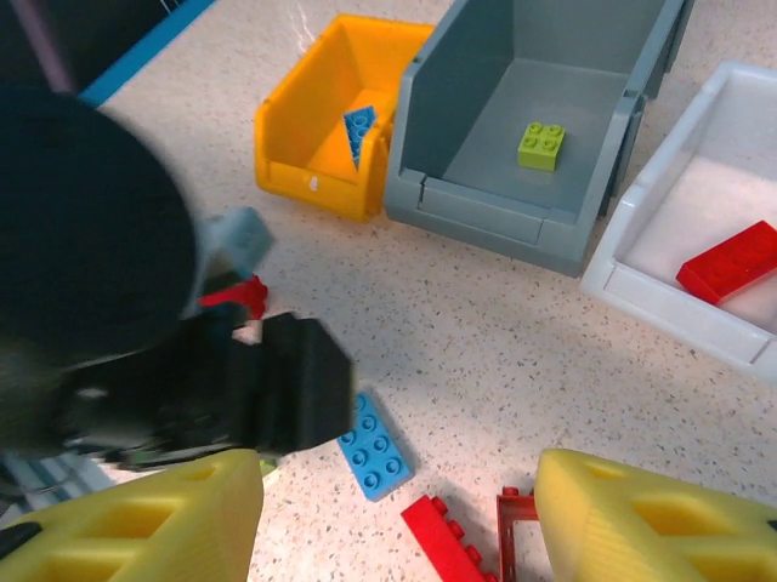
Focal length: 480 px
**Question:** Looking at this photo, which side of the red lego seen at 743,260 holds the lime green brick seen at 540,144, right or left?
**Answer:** left

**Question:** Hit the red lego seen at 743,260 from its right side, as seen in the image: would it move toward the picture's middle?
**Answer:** yes

